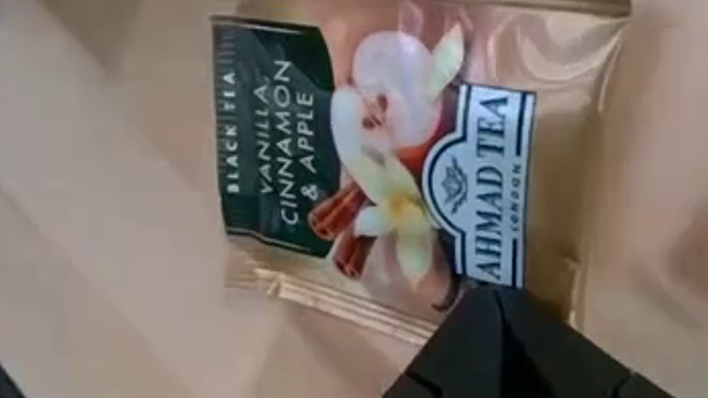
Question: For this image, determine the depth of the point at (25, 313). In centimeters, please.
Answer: 14.7 centimeters

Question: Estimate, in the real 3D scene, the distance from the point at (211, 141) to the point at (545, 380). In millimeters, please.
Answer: 68 millimeters

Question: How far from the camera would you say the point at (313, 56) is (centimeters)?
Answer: 9.9 centimeters

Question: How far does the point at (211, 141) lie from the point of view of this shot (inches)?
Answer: 4.5 inches

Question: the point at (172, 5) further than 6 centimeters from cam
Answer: yes

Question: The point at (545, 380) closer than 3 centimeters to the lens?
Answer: no

